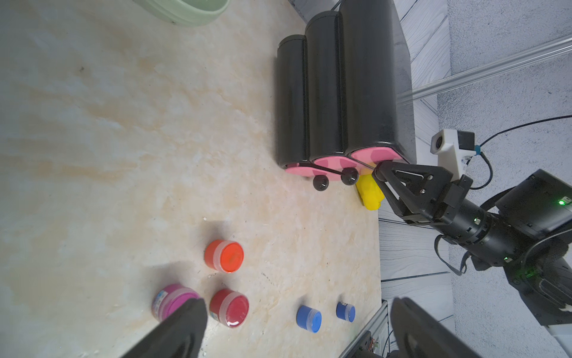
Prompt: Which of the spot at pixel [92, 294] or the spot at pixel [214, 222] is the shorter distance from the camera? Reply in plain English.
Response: Of the spot at pixel [92, 294] and the spot at pixel [214, 222], nearest the camera position is the spot at pixel [92, 294].

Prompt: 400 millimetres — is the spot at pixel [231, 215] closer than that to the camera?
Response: Yes

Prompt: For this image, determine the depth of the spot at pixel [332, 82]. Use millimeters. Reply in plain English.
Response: The spot at pixel [332, 82] lies at roughly 272 millimetres from the camera.

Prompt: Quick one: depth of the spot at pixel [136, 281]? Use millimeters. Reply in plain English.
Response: The distance from the camera to the spot at pixel [136, 281] is 179 millimetres.

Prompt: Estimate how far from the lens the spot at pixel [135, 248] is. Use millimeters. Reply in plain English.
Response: The range from the camera to the spot at pixel [135, 248] is 180 millimetres.

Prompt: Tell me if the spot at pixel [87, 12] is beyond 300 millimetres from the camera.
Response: No

